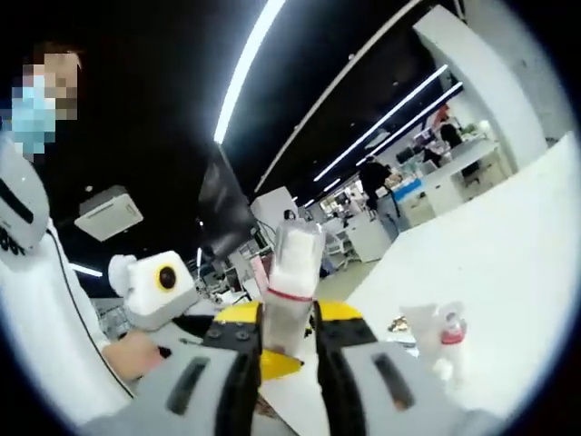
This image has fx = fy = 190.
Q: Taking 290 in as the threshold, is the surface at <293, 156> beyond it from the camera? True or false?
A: false
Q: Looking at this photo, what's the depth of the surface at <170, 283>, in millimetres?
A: 145 mm
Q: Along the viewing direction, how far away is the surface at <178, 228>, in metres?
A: 3.815 m
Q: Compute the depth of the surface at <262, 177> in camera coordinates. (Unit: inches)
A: 171.0 in
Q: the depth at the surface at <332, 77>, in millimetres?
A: 2169 mm
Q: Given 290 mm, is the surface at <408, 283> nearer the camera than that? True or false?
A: false
